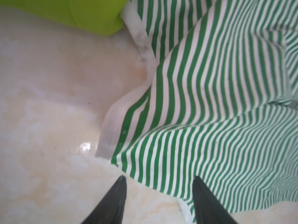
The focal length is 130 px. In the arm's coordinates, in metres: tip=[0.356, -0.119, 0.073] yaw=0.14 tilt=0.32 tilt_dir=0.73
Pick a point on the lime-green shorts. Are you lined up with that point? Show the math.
Lime-green shorts: pixel (81, 15)
Where the gripper would land: (144, 142)
Offset right in the image ≈ -0.042 m
Offset up in the image ≈ 0.109 m
Image right, in the arm's axes = (cos(yaw), sin(yaw)) = (cos(0.14), sin(0.14)) = (0.990, 0.140)
Image up, in the arm's axes = (-sin(yaw), cos(yaw)) = (-0.140, 0.990)
Move = offset right × image right + offset up × image up = -0.042 × (0.990, 0.140) + 0.109 × (-0.140, 0.990) = (-0.057, 0.102) m
Goal = tip + move = (0.356, -0.119) + (-0.057, 0.102) = (0.299, -0.017) m
Length of the move = √((-0.057)² + 0.102²) = 0.117 m
Lined up (within 0.02 m)? 0.117 ≥ 0.02, so no
